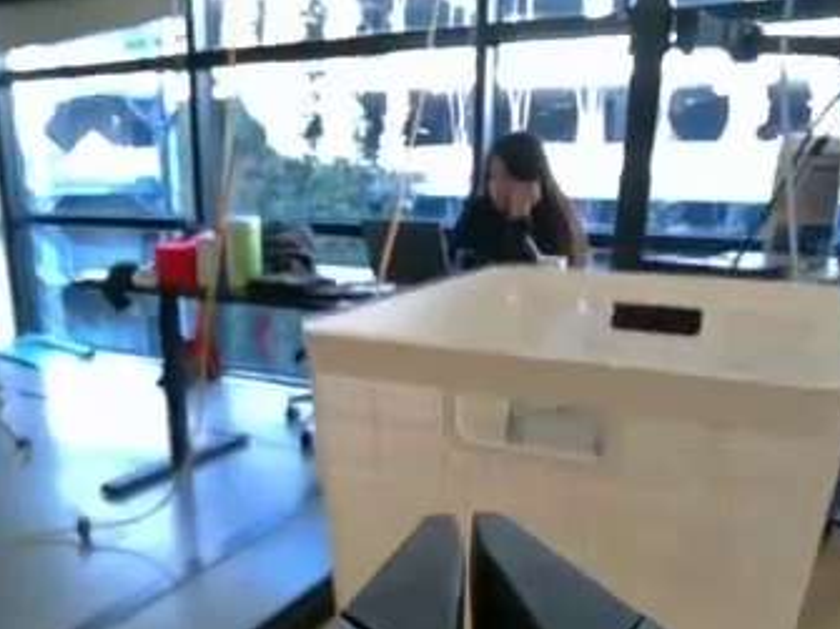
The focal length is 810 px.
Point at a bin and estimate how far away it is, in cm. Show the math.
Location: (608, 432)
Edges: (316, 394), (831, 493)
Size in pixels = sqrt((831 - 316)**2 + (493 - 394)**2) = 524 px
True size ~ 27.7 cm
Distance from the camera = focal length * true size / size in pixels = 810 * 27.7 / 524 = 42.8 cm
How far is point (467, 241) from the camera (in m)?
2.768
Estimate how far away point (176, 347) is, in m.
3.137
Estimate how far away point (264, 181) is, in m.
3.770
